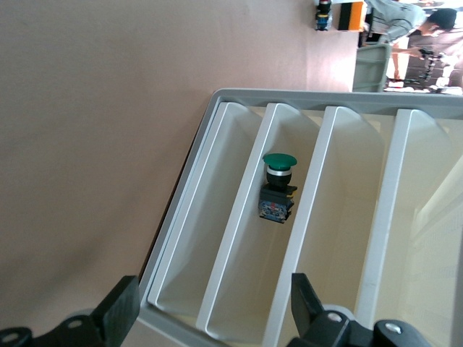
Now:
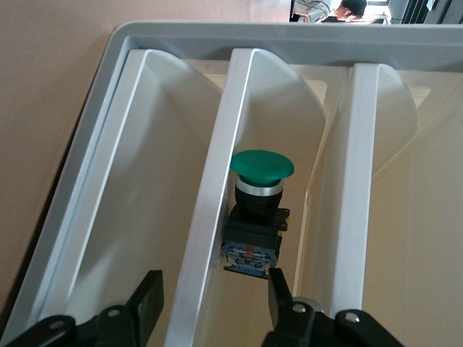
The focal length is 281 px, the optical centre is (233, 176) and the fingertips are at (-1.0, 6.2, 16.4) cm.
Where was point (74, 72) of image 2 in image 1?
[194, 117]
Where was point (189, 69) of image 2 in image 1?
[248, 111]
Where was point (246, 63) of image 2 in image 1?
[273, 110]
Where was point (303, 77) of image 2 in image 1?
[308, 115]
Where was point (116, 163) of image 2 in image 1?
[210, 156]
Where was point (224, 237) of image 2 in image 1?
[260, 198]
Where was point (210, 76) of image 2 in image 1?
[259, 114]
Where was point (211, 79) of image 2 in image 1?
[260, 115]
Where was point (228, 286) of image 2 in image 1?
[262, 225]
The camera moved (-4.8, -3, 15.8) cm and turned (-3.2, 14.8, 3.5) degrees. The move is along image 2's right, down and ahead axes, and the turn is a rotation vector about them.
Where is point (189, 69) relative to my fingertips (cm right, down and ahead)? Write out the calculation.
Same point in image 1: (248, 111)
Lens distortion: small
With the camera's turn undone = (248, 111) rotated by (3.2, -14.8, -3.5) degrees = (170, 94)
Disparity in y = 94 - 69 = 25 px
Pixels from centre = 94 - 176 = -82 px
Depth = (focal length * move down - pixels from centre * move ahead) / disparity = (281 * (-3) - (-82) * 15.8) / 25 = (-843 - (-1295.6)) / 25 = 452.6 / 25 = 18.1 cm
Right of the camera = (x - centre x) * depth / focal length = (189 - 233) * 18.1 / 281 = -2.8 cm
Down from the camera = (y - centre y) * depth / focal length = (69 - 176) * 18.1 / 281 = -6.9 cm
From the fingertips = (right, down, depth) - fingertips = (-2.8, -6.9, 18.1) - (-1.0, 6.2, 16.4) = (-1.8, -13.1, 1.7) cm
Is that point where the fingertips would close? no
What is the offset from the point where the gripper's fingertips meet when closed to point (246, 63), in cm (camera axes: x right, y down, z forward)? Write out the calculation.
Same point in image 1: (273, 110)
Lens distortion: small
With the camera's turn undone = (273, 110) rotated by (3.2, -14.8, -3.5) degrees = (195, 93)
Disparity in x = 195 - 246 = -51 px
Pixels from centre = 195 - 233 = -38 px
Depth = (focal length * move right - pixels from centre * move ahead) / disparity = (281 * (-4.8) - (-38) * 15.8) / (-51) = (-1348.8 - (-600.4)) / (-51) = -748.4 / (-51) = 14.7 cm
Right of the camera = (x - centre x) * depth / focal length = (246 - 233) * 14.7 / 281 = 0.7 cm
Down from the camera = (y - centre y) * depth / focal length = (63 - 176) * 14.7 / 281 = -5.9 cm
From the fingertips = (right, down, depth) - fingertips = (0.7, -5.9, 14.7) - (-1.0, 6.2, 16.4) = (1.7, -12.1, -1.7) cm
Is that point where the fingertips would close? no
